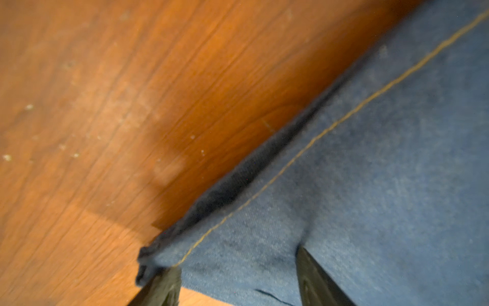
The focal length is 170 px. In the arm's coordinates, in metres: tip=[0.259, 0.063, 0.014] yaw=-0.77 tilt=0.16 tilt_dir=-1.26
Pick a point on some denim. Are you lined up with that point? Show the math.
Denim: at (408, 209)
Going straight down, the gripper lands at: (239, 257)
Error right in the picture ≈ 0.081 m
Error up in the picture ≈ 0.030 m
Picture right, in the arm's axes = (cos(yaw), sin(yaw)) = (cos(-0.77), sin(-0.77)) = (0.718, -0.696)
Picture up, in the arm's axes = (-sin(yaw), cos(yaw)) = (0.696, 0.718)
Move = error right · picture right + error up · picture up = 0.081 · (0.718, -0.696) + 0.030 · (0.696, 0.718) = (0.079, -0.035) m
Target = tip + move = (0.259, 0.063) + (0.079, -0.035) = (0.338, 0.028) m
Length of the move = √(0.079² + (-0.035)²) = 0.086 m
Lined up (within 0.02 m)? 0.086 ≥ 0.02, so no
